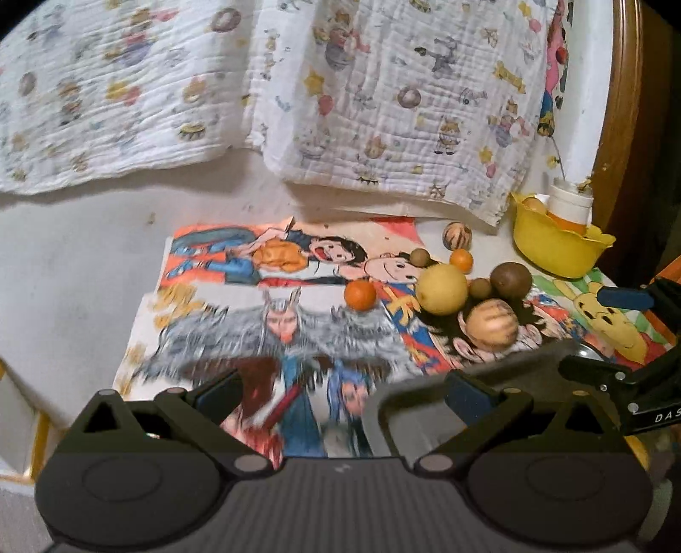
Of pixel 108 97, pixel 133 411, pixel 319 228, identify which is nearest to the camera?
pixel 133 411

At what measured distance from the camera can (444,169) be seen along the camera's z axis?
0.445m

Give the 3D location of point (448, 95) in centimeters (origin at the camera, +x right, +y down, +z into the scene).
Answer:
(15.4, -29.3, 37.8)

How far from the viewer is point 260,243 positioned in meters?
0.410

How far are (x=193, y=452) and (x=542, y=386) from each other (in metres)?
0.309

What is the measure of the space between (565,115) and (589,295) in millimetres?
375

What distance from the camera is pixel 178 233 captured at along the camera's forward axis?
0.399 meters

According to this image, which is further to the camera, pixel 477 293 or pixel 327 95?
pixel 477 293

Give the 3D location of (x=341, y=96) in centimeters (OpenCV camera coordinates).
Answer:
(-0.3, -24.3, 33.2)

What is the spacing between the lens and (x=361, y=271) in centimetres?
39.5

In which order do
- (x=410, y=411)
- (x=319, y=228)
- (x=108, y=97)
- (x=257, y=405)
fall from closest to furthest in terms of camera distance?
(x=257, y=405), (x=410, y=411), (x=108, y=97), (x=319, y=228)

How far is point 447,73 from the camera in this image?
35.5cm

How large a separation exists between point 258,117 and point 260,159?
6.5cm

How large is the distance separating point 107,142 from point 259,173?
228mm

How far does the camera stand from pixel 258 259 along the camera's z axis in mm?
380

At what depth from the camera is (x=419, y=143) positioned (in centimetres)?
41.2

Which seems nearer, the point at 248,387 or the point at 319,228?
the point at 248,387

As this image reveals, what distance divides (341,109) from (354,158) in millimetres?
71

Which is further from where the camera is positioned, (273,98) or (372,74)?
(372,74)

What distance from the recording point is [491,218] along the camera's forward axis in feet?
1.728

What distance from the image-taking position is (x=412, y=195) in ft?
1.498

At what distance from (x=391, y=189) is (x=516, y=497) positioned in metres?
0.442

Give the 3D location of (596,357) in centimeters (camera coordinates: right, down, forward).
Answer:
(29.7, 7.4, 27.8)
